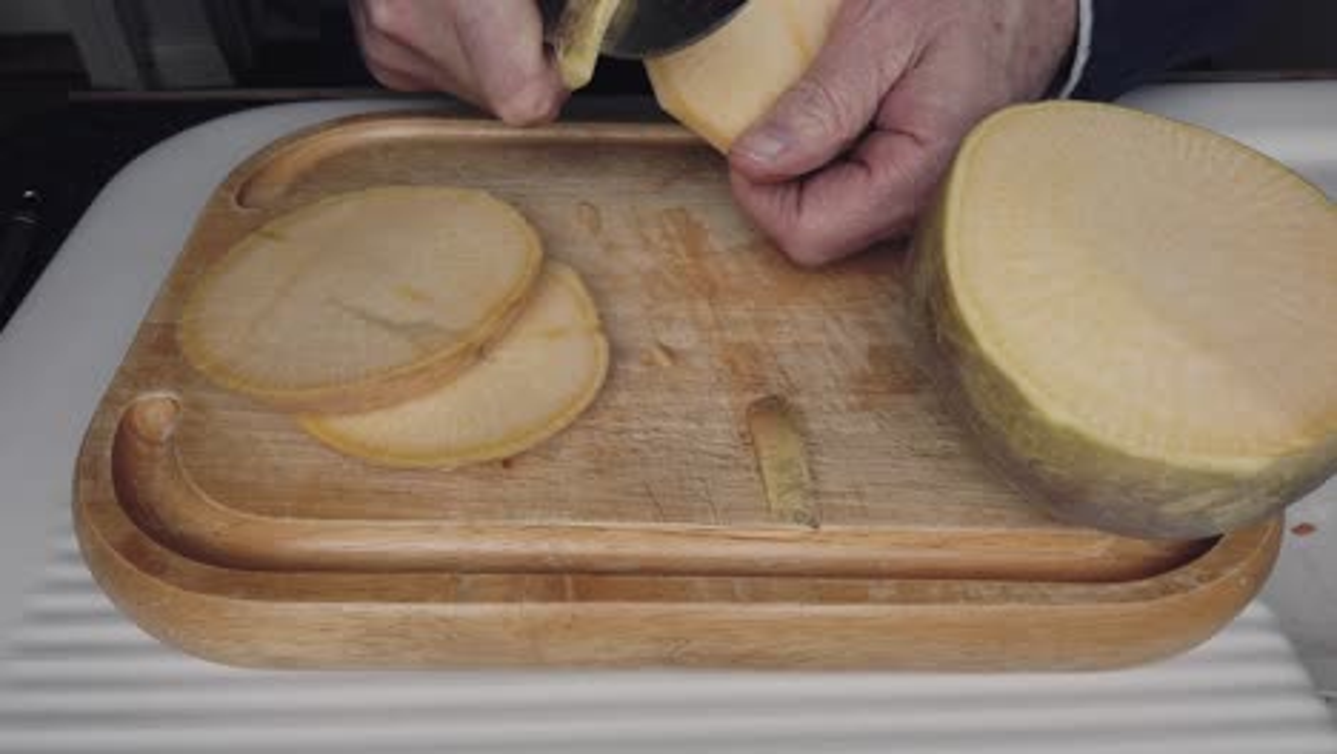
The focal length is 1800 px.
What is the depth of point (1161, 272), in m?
0.546
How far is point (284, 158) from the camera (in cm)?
69.6
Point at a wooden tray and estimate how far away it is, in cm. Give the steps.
Position in the image: (615, 475)
Edge pixels: (101, 406), (1275, 544)
Size in the image = √((1275 - 101)² + (544 - 406)²) = 1182 px
Real size ≈ 37.0 cm
Distance = focal length · real size / size in the image = 1800 · 37.0 / 1182 = 56.3 cm
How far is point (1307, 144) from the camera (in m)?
0.716
